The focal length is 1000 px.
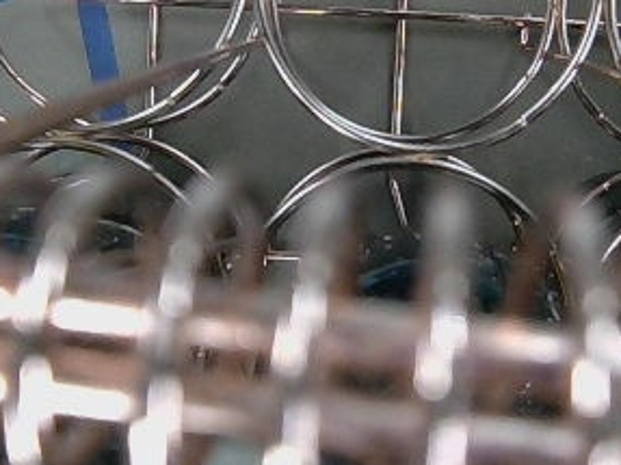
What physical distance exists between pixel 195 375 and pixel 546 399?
39 mm

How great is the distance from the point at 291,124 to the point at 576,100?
103 mm

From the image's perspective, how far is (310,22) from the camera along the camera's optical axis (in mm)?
354

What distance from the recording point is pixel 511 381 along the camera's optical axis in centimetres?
10.7

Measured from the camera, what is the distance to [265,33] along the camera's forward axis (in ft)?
1.121

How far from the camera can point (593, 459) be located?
0.106 m

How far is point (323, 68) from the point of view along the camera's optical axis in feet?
1.167

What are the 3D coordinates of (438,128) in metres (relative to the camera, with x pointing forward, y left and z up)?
(0.355, -0.046, 0.037)

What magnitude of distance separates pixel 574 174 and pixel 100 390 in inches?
10.53

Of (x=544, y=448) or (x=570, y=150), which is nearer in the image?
(x=544, y=448)

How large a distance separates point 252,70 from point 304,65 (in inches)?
0.73

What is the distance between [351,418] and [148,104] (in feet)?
0.858

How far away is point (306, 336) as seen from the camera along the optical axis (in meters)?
0.111

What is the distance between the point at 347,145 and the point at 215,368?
0.249 metres

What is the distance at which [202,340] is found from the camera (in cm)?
11.5

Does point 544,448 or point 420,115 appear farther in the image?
point 420,115

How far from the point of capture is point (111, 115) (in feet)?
1.174

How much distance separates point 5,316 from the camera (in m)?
0.122

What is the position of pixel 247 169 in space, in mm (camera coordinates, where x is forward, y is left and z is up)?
(361, 22, 23)

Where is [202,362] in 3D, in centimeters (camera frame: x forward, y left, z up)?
(11.5, 1.2, -1.5)
